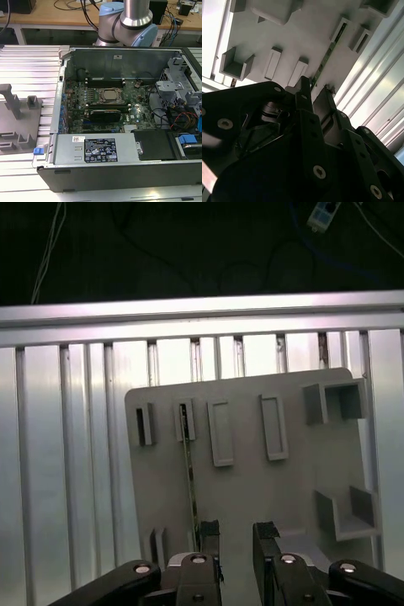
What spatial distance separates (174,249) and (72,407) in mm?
999

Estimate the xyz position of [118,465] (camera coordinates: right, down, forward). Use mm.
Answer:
(-76, 56, 305)

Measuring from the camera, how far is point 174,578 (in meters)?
0.105

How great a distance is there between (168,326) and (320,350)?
14.5cm

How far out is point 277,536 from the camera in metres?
0.138

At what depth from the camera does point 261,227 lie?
1154 millimetres

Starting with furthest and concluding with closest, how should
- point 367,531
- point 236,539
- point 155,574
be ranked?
point 236,539, point 367,531, point 155,574

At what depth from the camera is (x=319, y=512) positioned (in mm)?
288

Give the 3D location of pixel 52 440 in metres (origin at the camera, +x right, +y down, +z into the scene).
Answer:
(-0.135, 0.033, 0.306)

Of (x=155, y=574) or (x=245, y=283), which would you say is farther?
(x=245, y=283)

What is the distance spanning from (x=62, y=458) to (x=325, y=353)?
0.262 meters

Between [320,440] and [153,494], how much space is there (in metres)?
0.157

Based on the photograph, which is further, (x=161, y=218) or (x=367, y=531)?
(x=161, y=218)

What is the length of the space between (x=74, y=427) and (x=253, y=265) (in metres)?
1.022

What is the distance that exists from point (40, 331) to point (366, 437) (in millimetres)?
317

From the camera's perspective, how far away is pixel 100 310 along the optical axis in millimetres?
309

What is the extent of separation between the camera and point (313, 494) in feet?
0.961

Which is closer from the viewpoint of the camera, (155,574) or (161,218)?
(155,574)

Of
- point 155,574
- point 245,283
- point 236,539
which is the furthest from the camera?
point 245,283

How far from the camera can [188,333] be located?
30.9 cm

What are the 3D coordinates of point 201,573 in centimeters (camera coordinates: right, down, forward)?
(0.0, 5.2, 10.0)

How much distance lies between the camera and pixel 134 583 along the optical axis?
0.317ft

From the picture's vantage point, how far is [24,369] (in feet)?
1.027
